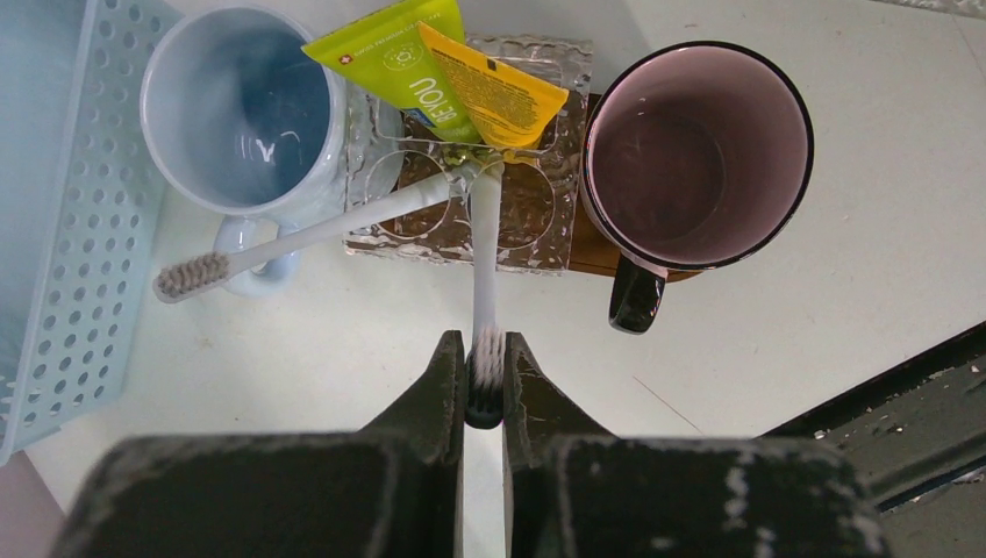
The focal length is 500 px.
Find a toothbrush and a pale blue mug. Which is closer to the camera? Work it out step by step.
Toothbrush: pixel (197, 276), depth ~ 15.1 cm
Pale blue mug: pixel (241, 99), depth ~ 26.8 cm
Comparison: 15.1 < 26.8
Closer to the camera: toothbrush
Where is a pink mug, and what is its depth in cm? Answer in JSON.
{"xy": [700, 142], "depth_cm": 27.4}
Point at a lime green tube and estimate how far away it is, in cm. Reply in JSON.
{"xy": [374, 51], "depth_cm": 15.2}
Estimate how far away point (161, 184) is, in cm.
33.2
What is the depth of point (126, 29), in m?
0.270
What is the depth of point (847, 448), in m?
0.309
